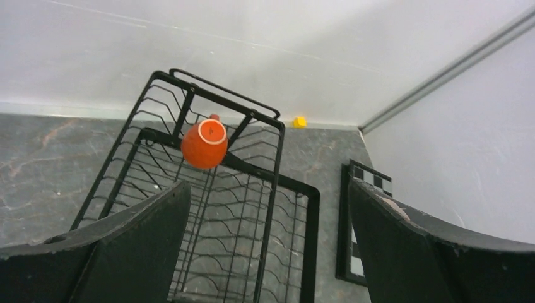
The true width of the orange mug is 7 cm.
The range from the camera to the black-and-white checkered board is 62 cm.
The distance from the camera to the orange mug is 35 cm.
